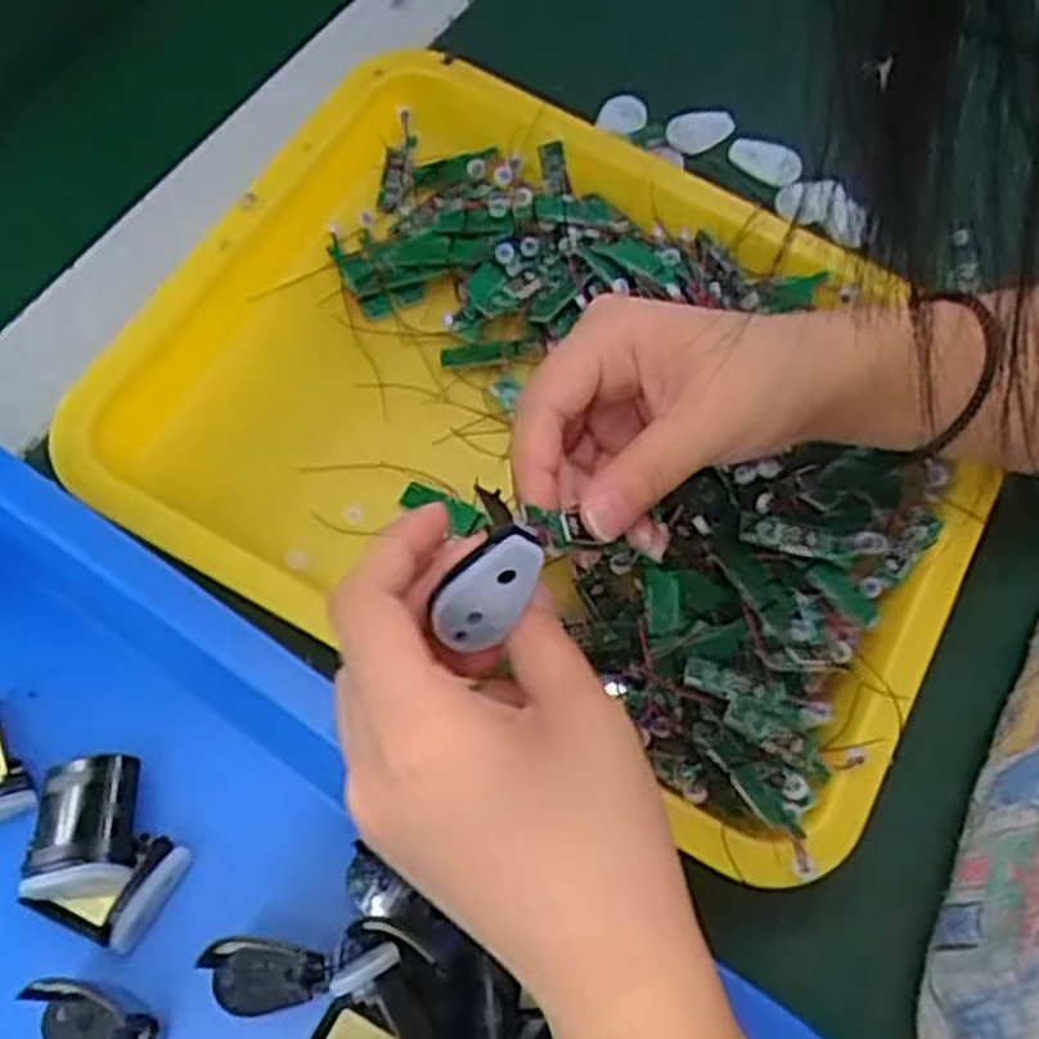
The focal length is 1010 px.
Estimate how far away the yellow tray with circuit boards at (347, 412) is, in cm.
40.6
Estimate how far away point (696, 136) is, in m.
0.505
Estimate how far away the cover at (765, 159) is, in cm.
50.5
